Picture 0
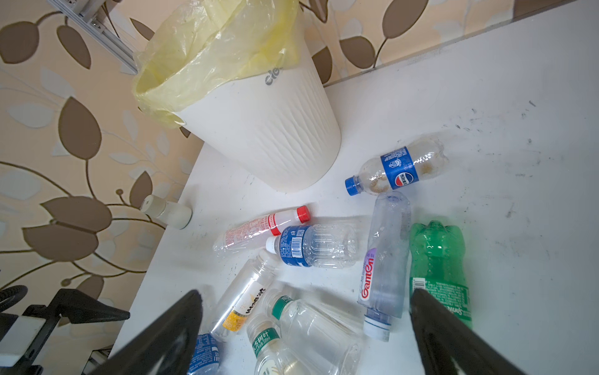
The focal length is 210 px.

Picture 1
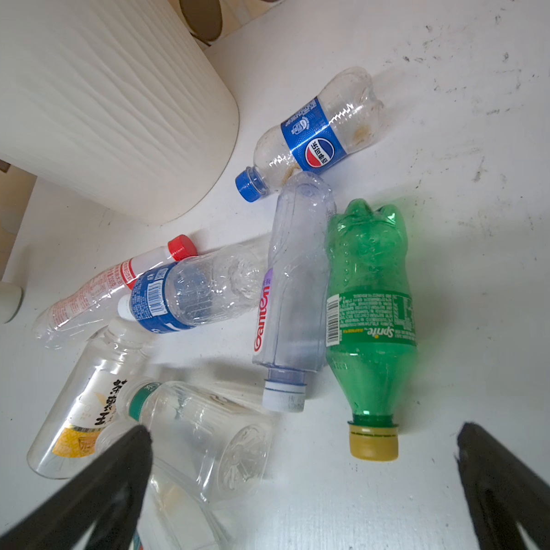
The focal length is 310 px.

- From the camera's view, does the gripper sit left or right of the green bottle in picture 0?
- Left
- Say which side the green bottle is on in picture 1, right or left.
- Right
